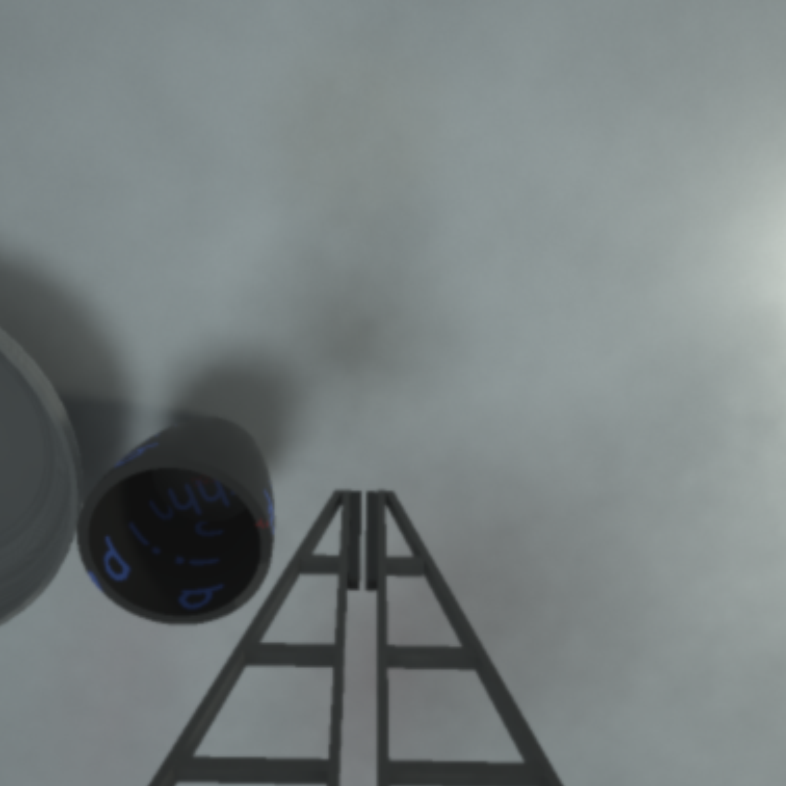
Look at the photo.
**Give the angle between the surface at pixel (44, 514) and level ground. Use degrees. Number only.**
40

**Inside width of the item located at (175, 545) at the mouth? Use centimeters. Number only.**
4.7

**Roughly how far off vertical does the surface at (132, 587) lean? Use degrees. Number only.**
3

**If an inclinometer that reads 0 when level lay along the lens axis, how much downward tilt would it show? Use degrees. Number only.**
70

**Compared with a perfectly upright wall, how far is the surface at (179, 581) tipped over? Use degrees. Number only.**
6

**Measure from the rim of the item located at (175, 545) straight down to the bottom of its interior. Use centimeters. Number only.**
4.1

